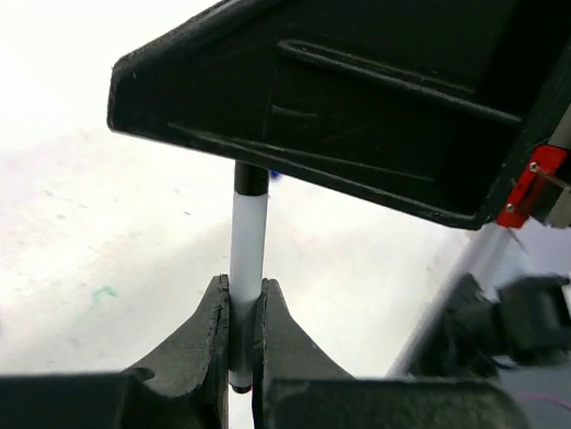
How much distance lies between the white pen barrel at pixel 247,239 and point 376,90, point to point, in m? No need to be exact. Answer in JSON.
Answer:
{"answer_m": 0.05}
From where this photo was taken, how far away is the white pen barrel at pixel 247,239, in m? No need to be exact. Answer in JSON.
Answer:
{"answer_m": 0.11}
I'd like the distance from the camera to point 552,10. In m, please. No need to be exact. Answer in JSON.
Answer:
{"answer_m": 0.08}
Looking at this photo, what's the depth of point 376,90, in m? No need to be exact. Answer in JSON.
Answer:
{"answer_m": 0.09}
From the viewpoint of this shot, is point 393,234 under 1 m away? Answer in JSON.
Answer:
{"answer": true}
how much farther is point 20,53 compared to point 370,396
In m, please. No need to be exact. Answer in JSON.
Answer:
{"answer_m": 0.29}
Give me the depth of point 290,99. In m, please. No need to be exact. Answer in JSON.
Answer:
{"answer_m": 0.09}
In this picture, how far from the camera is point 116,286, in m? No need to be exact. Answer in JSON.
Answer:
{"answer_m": 0.31}
